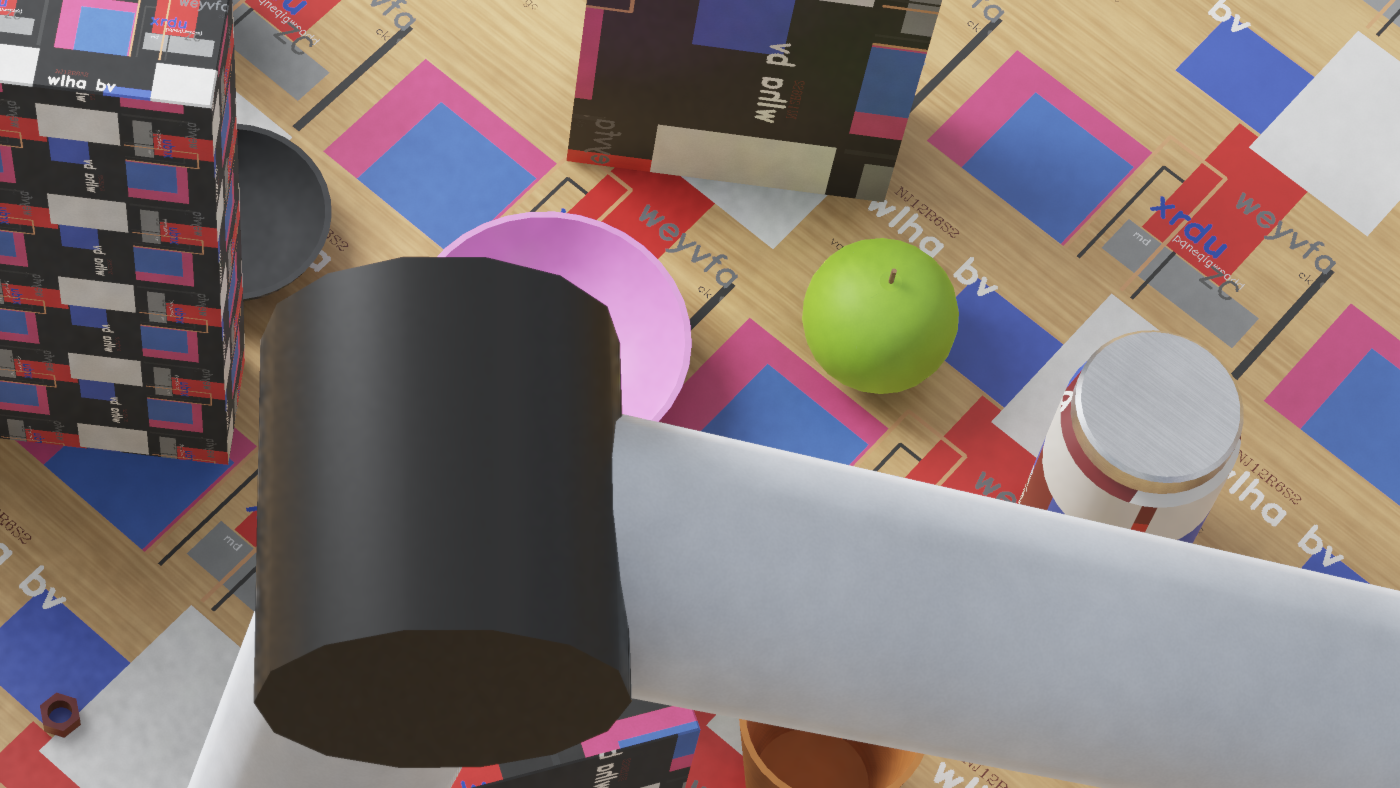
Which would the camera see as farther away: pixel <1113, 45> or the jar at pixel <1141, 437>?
Pixel <1113, 45>
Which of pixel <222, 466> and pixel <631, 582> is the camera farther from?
Pixel <222, 466>
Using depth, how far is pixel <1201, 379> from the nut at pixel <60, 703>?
1.7 ft
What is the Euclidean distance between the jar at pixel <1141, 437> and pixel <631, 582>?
2.2 ft
